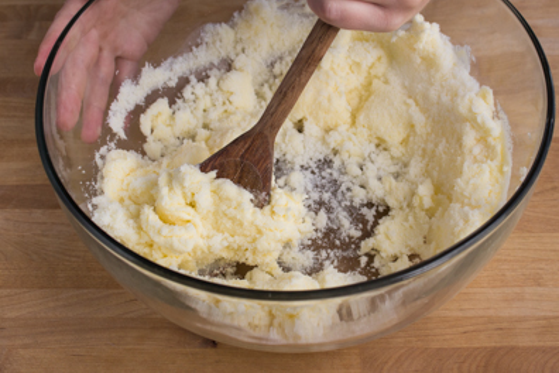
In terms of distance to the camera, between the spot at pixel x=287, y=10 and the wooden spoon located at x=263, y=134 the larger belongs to the spot at pixel x=287, y=10.
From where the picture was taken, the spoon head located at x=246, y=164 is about 443 millimetres away.
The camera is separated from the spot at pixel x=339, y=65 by 498 millimetres.
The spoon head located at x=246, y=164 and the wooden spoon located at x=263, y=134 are 18 millimetres apart.
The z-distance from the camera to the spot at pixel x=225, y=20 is 524 millimetres.
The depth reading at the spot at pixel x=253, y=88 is 508 millimetres.
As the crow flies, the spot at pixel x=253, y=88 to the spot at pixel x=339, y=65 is 52 millimetres.
